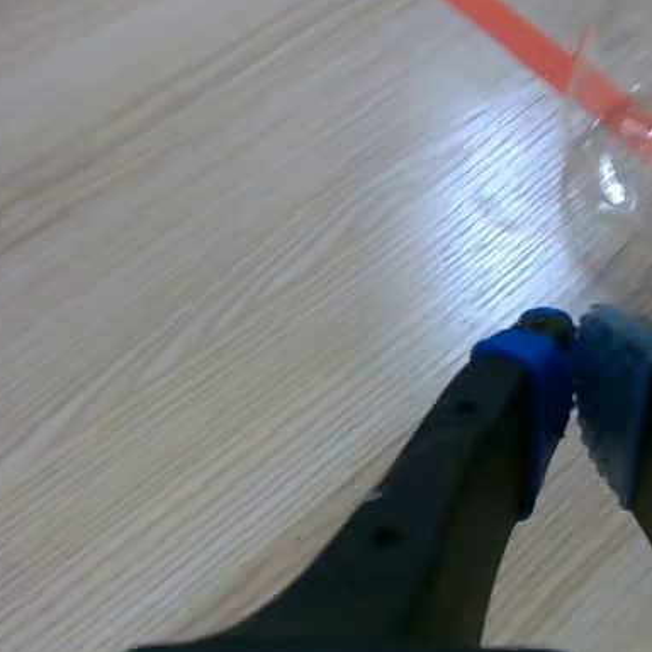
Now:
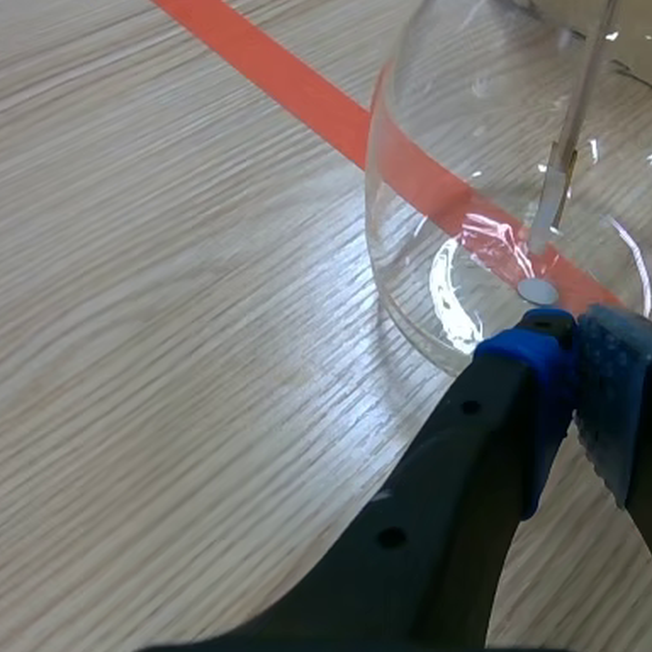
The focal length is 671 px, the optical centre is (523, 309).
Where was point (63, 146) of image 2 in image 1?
[342, 66]
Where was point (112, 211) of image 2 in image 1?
[381, 112]
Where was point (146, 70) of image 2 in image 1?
[388, 7]
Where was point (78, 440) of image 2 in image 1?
[383, 260]
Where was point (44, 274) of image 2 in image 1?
[345, 155]
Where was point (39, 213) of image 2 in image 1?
[335, 113]
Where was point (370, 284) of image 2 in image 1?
[559, 166]
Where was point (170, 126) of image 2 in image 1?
[410, 50]
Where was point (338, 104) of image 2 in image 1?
[527, 31]
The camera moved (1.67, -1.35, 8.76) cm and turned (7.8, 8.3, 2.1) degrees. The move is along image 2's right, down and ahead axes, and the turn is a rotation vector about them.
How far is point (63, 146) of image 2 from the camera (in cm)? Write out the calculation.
Match in image 1: (342, 66)
Lens distortion: too large to triangulate
Estimated depth ≈ 20.6 cm
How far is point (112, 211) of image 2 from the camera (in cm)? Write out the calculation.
Match in image 1: (381, 112)
Lens distortion: small
Without the rotation = (381, 112) rotated by (-7.8, -8.3, -2.1) degrees = (276, 209)
Parallax in x = 276 - 112 = 164 px
Pixels from centre = 276 - 523 = -247 px
Depth = (focal length * move right - pixels from centre * move ahead) / parallax = (671 * 1.67 - (-247) * 8.76) / 164 = (1120.57 - (-2163.72)) / 164 = 3284.29 / 164 = 20.0 cm
